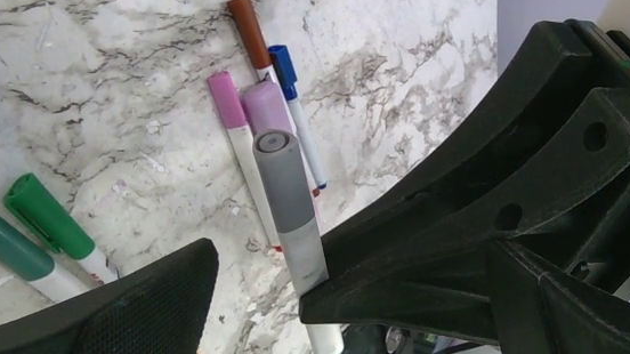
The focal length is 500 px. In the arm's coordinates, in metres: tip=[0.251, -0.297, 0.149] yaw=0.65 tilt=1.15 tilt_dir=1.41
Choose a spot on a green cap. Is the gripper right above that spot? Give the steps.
Green cap: pixel (32, 203)
Going straight down, the gripper lands at: (90, 196)
Gap right in the image ≈ -0.028 m
Gap up in the image ≈ 0.004 m
Image right, in the arm's axes = (cos(yaw), sin(yaw)) = (cos(0.65), sin(0.65)) = (0.796, 0.605)
Image up, in the arm's axes = (-sin(yaw), cos(yaw)) = (-0.605, 0.796)
Move = gap right × image right + gap up × image up = -0.028 × (0.796, 0.605) + 0.004 × (-0.605, 0.796) = (-0.025, -0.014) m
Goal = tip + move = (0.251, -0.297) + (-0.025, -0.014) = (0.226, -0.311) m
Distance to move = √((-0.025)² + (-0.014)²) = 0.029 m
Lined up (within 0.02 m)? 0.029 ≥ 0.02, so no
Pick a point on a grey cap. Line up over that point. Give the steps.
Grey cap: pixel (277, 151)
Going straight down, the gripper lands at: (90, 196)
Gap right in the image ≈ -0.021 m, after correcting for the viewing angle (in raw pixels, the point is right of the landing spot)
Gap up in the image ≈ 0.031 m
Image right, in the arm's axes = (cos(yaw), sin(yaw)) = (cos(0.65), sin(0.65)) = (0.796, 0.605)
Image up, in the arm's axes = (-sin(yaw), cos(yaw)) = (-0.605, 0.796)
Move = gap right × image right + gap up × image up = -0.021 × (0.796, 0.605) + 0.031 × (-0.605, 0.796) = (-0.035, 0.012) m
Goal = tip + move = (0.251, -0.297) + (-0.035, 0.012) = (0.216, -0.285) m
Distance to move = √((-0.035)² + 0.012²) = 0.037 m
Lined up before moving (within 0.02 m)? 0.037 ≥ 0.02, so no
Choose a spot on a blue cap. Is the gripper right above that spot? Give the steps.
Blue cap: pixel (280, 57)
Going straight down, the gripper lands at: (90, 196)
Gap right in the image ≈ 0.113 m
Gap up in the image ≈ 0.066 m
Image right, in the arm's axes = (cos(yaw), sin(yaw)) = (cos(0.65), sin(0.65)) = (0.796, 0.605)
Image up, in the arm's axes = (-sin(yaw), cos(yaw)) = (-0.605, 0.796)
Move = gap right × image right + gap up × image up = 0.113 × (0.796, 0.605) + 0.066 × (-0.605, 0.796) = (0.050, 0.121) m
Goal = tip + move = (0.251, -0.297) + (0.050, 0.121) = (0.301, -0.176) m
Distance to move = √(0.050² + 0.121²) = 0.131 m
Lined up (within 0.02 m)? 0.131 ≥ 0.02, so no
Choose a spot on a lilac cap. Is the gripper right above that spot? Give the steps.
Lilac cap: pixel (223, 89)
Going straight down, the gripper lands at: (90, 196)
Gap right in the image ≈ 0.073 m
Gap up in the image ≈ 0.048 m
Image right, in the arm's axes = (cos(yaw), sin(yaw)) = (cos(0.65), sin(0.65)) = (0.796, 0.605)
Image up, in the arm's axes = (-sin(yaw), cos(yaw)) = (-0.605, 0.796)
Move = gap right × image right + gap up × image up = 0.073 × (0.796, 0.605) + 0.048 × (-0.605, 0.796) = (0.029, 0.082) m
Goal = tip + move = (0.251, -0.297) + (0.029, 0.082) = (0.280, -0.215) m
Distance to move = √(0.029² + 0.082²) = 0.087 m
Lined up (within 0.02 m)? 0.087 ≥ 0.02, so no
